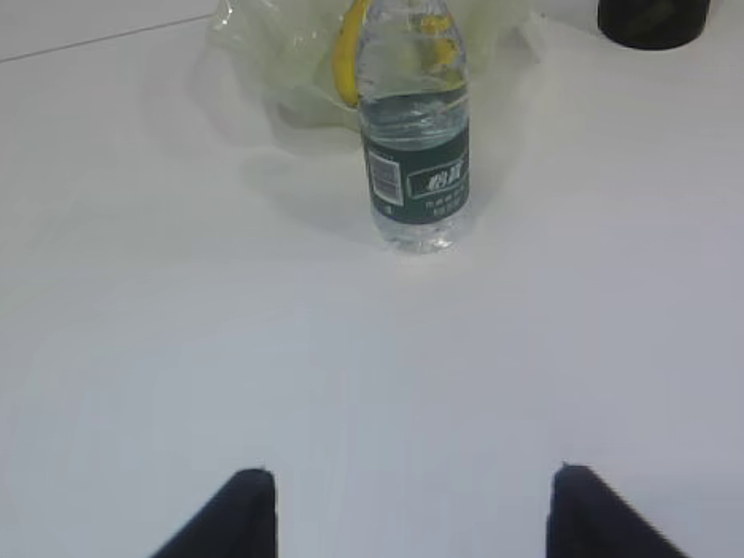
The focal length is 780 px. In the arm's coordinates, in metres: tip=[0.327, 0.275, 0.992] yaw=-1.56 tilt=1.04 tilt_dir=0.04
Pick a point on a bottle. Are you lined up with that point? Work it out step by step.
Bottle: pixel (415, 121)
Where the gripper would land if lowered straight down: below the image
Gap right in the image ~ -0.001 m
Gap up in the image ~ 0.277 m
Image right, in the arm's axes = (cos(yaw), sin(yaw)) = (cos(-1.56), sin(-1.56)) = (0.011, -1.000)
Image up, in the arm's axes = (-sin(yaw), cos(yaw)) = (1.000, 0.011)
Move = gap right * image right + gap up * image up = -0.001 * (0.011, -1.000) + 0.277 * (1.000, 0.011) = (0.277, 0.004) m
Target = tip + move = (0.327, 0.275) + (0.277, 0.004) = (0.604, 0.279) m
Length of the move = sqrt(0.277**2 + 0.004**2) = 0.277 m
Lined up (within 0.02 m)? 0.277 >= 0.02, so no
